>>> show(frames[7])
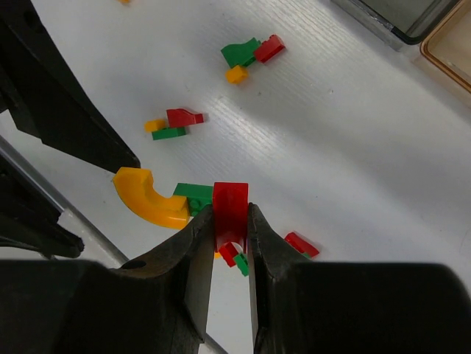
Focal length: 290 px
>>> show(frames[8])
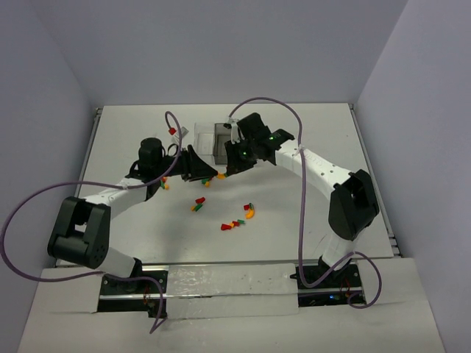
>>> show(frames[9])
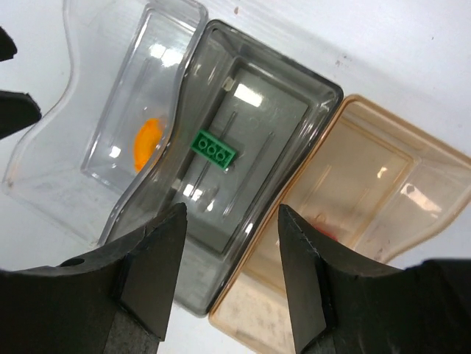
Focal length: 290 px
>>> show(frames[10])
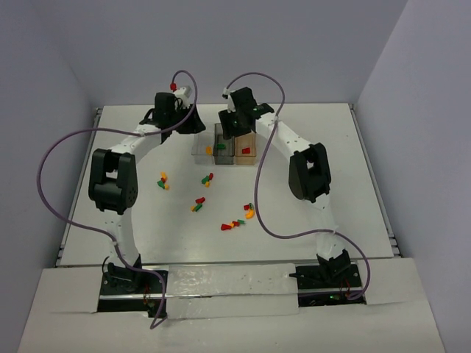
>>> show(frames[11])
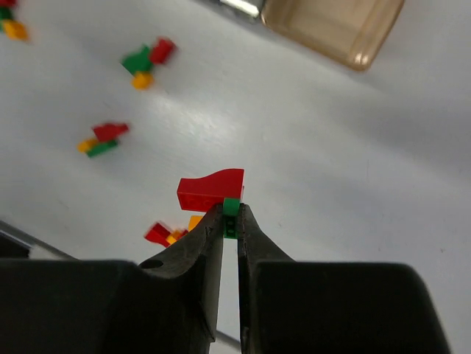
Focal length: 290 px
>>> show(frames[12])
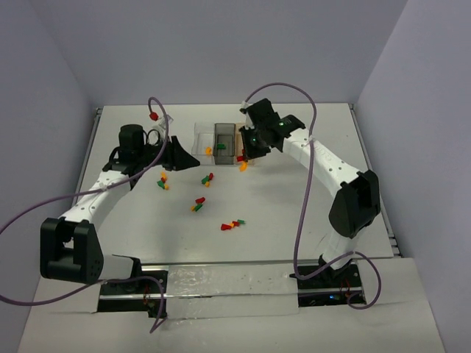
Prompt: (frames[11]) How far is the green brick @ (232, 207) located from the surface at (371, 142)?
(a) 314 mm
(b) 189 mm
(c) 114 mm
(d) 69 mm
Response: (b) 189 mm

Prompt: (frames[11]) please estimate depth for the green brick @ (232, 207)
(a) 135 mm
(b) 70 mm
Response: (a) 135 mm

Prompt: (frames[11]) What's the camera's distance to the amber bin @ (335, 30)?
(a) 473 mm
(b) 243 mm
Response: (b) 243 mm

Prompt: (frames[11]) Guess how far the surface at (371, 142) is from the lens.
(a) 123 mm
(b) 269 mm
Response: (b) 269 mm

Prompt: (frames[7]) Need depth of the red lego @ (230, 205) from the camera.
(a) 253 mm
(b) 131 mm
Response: (b) 131 mm

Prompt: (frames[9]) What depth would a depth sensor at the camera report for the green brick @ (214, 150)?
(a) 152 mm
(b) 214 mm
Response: (b) 214 mm

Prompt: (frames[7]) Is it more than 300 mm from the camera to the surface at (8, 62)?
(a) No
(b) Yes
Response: (a) No

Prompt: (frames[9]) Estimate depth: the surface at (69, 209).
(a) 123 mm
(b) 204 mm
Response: (b) 204 mm

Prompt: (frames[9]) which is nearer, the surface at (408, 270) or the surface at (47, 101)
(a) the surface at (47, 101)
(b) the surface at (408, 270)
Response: (b) the surface at (408, 270)

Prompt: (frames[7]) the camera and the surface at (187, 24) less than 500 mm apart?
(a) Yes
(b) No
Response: (a) Yes

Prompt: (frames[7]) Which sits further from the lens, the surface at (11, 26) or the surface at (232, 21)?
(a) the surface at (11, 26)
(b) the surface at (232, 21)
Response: (b) the surface at (232, 21)

